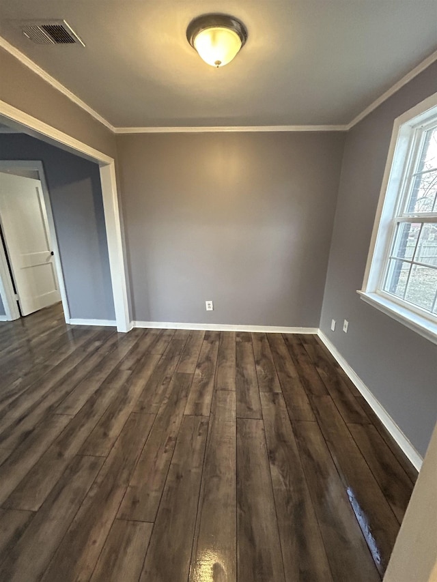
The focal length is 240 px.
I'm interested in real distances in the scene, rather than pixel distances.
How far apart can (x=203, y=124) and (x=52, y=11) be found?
156 cm

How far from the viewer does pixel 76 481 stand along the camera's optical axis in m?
1.36

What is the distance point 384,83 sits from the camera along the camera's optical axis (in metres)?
1.77

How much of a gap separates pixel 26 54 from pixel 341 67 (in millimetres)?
2030

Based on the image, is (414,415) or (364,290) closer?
(414,415)

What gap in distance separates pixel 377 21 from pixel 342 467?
8.08 ft

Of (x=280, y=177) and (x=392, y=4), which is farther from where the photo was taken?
(x=280, y=177)

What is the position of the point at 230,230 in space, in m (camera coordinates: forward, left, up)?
(2.94, -0.15, 0.73)

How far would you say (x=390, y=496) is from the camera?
1305 mm

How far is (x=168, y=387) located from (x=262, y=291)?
64.3 inches

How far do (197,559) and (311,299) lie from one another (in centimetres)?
262

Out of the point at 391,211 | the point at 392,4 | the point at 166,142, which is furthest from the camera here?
the point at 166,142

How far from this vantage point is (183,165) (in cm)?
279

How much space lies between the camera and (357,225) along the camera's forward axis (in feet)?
7.60

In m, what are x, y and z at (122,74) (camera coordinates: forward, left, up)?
(1.70, 0.68, 1.53)

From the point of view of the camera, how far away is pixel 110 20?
49.7 inches

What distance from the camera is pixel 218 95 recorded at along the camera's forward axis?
6.53 ft

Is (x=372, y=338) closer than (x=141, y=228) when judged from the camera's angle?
Yes

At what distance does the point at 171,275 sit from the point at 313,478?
96.7 inches

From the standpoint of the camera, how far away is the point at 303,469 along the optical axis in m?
1.44

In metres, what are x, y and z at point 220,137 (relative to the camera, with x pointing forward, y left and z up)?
(2.69, -0.03, 1.71)

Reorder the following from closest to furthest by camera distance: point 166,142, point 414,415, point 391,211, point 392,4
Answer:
point 392,4 < point 414,415 < point 391,211 < point 166,142

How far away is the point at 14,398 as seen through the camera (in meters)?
2.00
